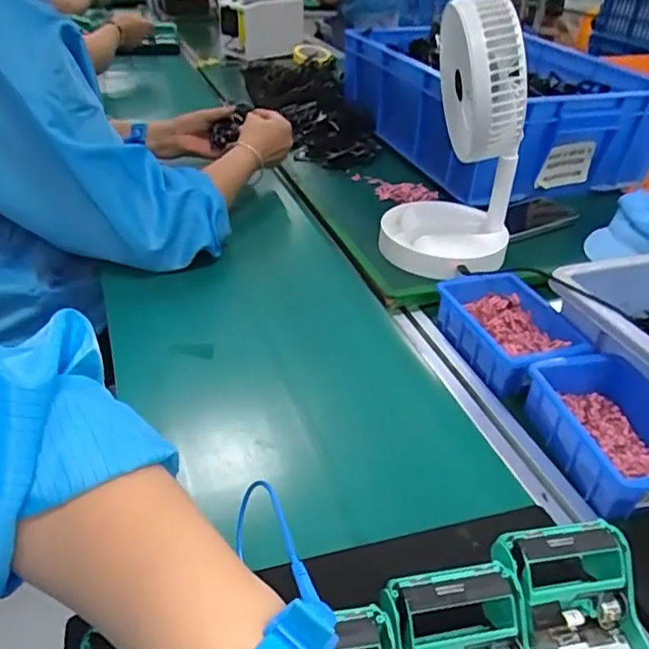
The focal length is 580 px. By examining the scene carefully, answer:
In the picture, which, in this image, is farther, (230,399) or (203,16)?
(203,16)

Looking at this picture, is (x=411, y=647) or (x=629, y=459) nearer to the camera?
(x=411, y=647)

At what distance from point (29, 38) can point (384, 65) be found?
22.92 inches

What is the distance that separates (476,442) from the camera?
95.1 centimetres

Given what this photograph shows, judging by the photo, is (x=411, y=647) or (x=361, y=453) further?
(x=361, y=453)

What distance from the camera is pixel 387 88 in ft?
3.14

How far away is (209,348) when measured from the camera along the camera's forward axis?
850mm

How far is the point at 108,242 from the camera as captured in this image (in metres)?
0.68

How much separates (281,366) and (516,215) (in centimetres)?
41.7

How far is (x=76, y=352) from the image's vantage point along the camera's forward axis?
30.5cm

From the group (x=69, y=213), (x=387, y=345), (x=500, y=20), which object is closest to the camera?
(x=500, y=20)

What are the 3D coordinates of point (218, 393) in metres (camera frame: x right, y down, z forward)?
(-0.167, 0.110, 0.904)

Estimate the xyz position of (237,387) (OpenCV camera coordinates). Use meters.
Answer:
(-0.139, 0.101, 0.910)

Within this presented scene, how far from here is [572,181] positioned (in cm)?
86.1

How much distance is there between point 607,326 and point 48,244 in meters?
0.66

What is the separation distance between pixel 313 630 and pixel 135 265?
22.50 inches

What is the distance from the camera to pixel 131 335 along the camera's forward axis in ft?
2.62

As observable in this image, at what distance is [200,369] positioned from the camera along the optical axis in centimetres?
87.3

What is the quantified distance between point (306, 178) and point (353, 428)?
1.385ft

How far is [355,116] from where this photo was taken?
3.628ft

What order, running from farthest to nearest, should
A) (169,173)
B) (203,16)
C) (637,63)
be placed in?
1. (203,16)
2. (637,63)
3. (169,173)

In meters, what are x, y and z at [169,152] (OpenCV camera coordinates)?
(-0.264, -0.291, 0.993)

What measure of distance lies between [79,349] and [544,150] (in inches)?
27.54
